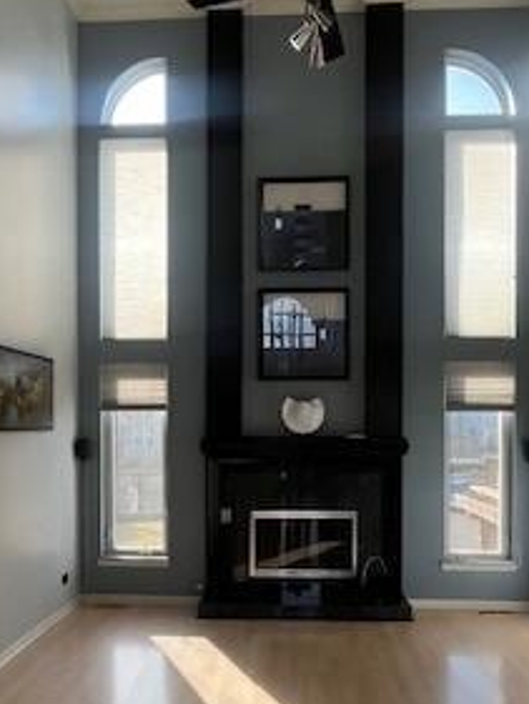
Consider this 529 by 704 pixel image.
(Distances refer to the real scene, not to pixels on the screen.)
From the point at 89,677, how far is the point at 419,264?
13.6 feet

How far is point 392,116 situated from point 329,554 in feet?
12.2

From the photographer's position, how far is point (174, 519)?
594cm

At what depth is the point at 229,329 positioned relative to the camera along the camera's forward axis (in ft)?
19.9

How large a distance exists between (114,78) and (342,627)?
16.4 feet

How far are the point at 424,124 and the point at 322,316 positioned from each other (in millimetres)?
1847

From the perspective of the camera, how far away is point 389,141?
617cm

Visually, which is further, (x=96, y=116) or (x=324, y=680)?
(x=96, y=116)

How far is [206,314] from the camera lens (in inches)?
241

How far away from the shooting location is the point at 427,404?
19.6 ft

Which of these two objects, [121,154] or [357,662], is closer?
[357,662]

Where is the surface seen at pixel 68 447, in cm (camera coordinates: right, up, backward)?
(-163, -83, -581)

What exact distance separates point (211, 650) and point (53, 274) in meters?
3.09

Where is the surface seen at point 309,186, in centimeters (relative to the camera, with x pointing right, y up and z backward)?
(38, 135, -623)

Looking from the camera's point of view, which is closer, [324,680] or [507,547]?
[324,680]

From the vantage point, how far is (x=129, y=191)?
21.0 feet

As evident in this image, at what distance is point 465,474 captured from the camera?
593 cm

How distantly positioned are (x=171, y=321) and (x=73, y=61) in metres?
2.36

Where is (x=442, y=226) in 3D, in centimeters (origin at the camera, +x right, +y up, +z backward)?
(151, 101, -617)

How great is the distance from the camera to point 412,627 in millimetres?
5201

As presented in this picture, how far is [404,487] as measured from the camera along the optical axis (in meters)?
5.89
